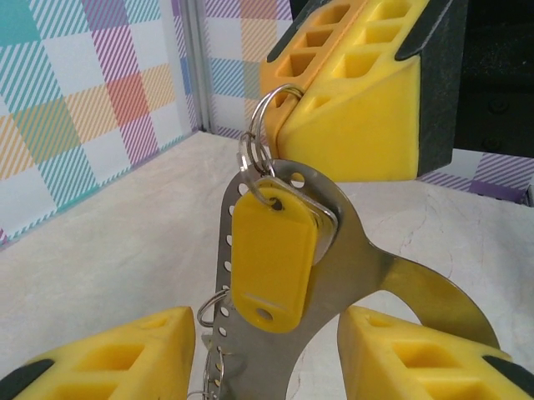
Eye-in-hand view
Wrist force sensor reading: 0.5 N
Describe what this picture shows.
A flat grey metal piece with a row of holes, metal rings and a yellow tag hangs in front of the camera, with yellow and black gripper parts around it, a pale surface below and colourful checked panels behind.
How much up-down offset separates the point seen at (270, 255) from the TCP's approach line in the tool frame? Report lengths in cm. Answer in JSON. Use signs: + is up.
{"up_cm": 2.1}
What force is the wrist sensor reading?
0.5 N
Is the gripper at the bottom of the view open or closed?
Open
